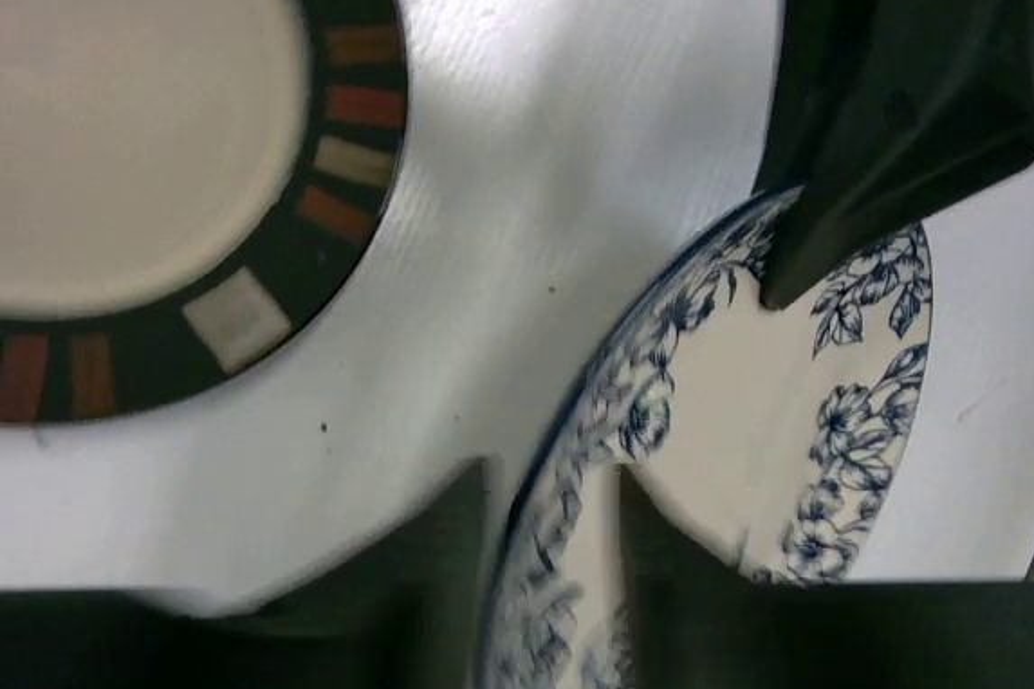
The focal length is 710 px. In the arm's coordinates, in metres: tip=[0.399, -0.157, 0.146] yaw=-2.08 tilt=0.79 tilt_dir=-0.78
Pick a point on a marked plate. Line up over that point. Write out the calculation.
Marked plate: at (147, 119)
Spot straight below the gripper: (475, 398)
Error right in the image ~ -0.105 m
Error up in the image ~ 0.097 m
Image right, in the arm's axes = (cos(yaw), sin(yaw)) = (cos(-2.08), sin(-2.08)) = (-0.487, -0.873)
Image up, in the arm's axes = (-sin(yaw), cos(yaw)) = (0.873, -0.487)
Move = error right * image right + error up * image up = -0.105 * (-0.487, -0.873) + 0.097 * (0.873, -0.487) = (0.136, 0.044) m
Target = tip + move = (0.399, -0.157) + (0.136, 0.044) = (0.535, -0.113) m
Length of the move = sqrt(0.136**2 + 0.044**2) = 0.143 m
Lined up already (within 0.02 m)? 0.143 >= 0.02, so no
